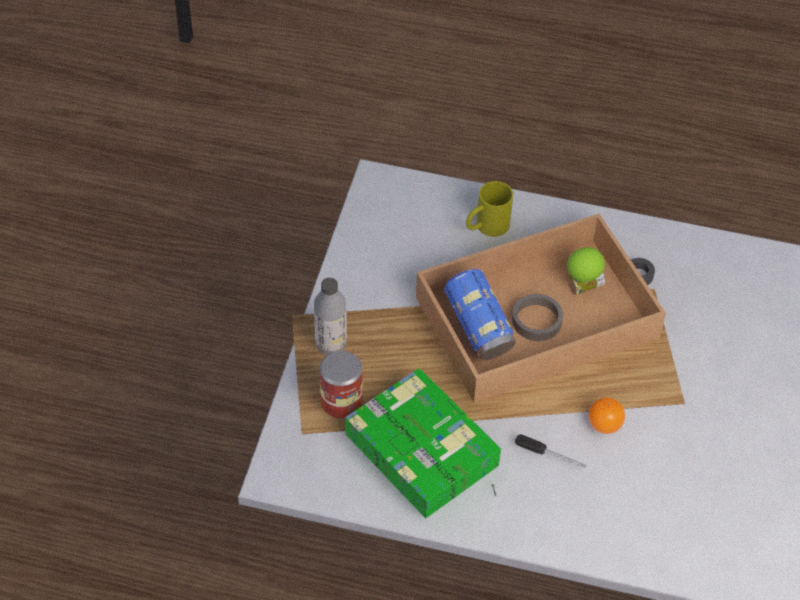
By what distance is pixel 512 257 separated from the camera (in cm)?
293.4

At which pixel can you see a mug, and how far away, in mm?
(492, 209), 2950 mm

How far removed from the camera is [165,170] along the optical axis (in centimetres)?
415.8

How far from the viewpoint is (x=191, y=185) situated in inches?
162.46

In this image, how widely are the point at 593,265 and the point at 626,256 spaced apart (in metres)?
0.08

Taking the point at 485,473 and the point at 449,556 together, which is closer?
the point at 485,473

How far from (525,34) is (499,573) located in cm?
175.8

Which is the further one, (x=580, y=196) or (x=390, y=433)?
(x=580, y=196)

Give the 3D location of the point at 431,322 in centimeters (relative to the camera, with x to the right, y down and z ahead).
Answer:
(5.8, 4.2, 286.8)

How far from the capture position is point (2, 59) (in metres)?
4.41

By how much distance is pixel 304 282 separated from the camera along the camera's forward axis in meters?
3.93

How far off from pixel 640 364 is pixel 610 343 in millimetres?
73

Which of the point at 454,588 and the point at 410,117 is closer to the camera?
the point at 454,588

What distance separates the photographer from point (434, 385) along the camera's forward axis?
2.72 m

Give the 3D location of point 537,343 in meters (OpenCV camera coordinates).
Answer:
(0.253, 0.080, 2.851)

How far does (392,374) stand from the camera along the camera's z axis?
2806 millimetres

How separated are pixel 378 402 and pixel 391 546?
0.86 metres

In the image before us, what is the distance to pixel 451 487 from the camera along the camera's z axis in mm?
2609

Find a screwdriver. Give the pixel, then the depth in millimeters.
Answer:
[540,448], 2693 millimeters
